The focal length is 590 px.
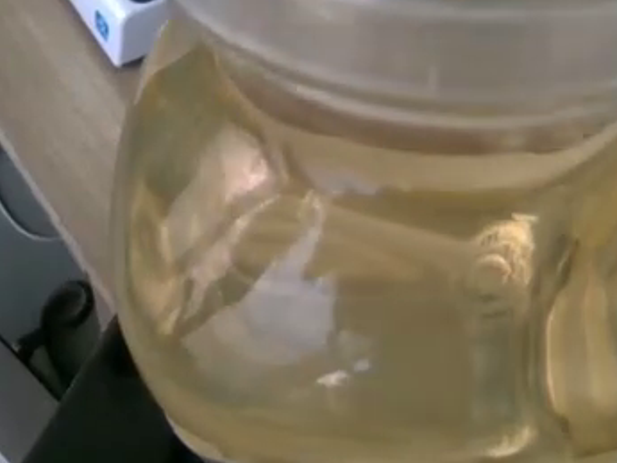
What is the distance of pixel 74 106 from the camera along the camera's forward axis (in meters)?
0.426

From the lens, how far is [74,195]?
15.85 inches

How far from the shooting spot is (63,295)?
3.520ft

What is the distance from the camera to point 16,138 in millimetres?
410

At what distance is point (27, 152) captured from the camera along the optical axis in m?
0.407

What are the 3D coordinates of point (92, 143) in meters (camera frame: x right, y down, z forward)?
(-0.152, -0.062, 0.419)

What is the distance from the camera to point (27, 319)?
41.52 inches

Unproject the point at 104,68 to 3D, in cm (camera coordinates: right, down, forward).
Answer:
(-15.1, -12.2, 44.2)

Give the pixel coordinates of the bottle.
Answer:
(433, 263)

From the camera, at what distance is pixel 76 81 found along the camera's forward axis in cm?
43.3

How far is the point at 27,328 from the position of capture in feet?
3.442
